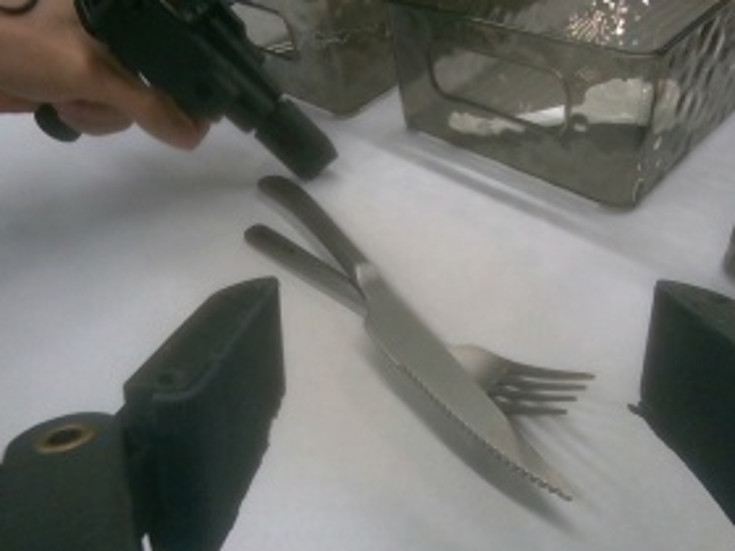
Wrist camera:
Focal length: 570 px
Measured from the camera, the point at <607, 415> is 19cm away.
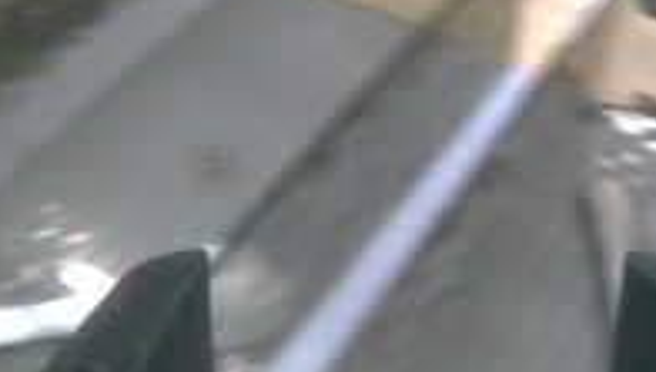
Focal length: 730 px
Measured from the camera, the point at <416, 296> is 20cm away.
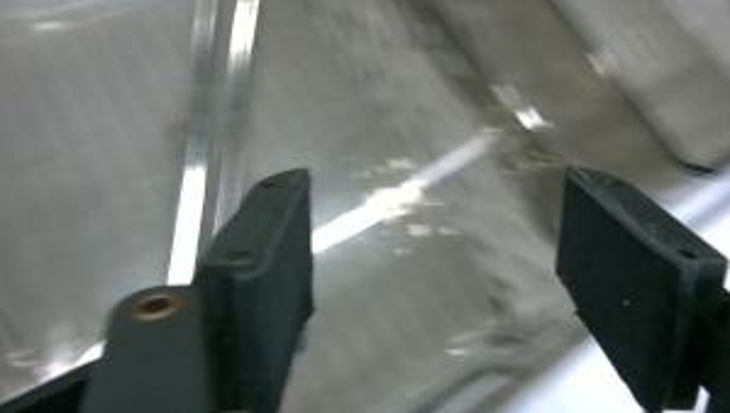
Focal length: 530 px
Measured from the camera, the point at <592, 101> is 25cm away.
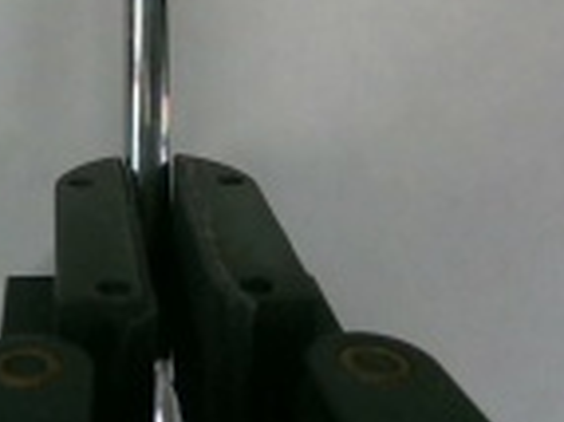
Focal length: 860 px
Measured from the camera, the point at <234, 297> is 8cm away.
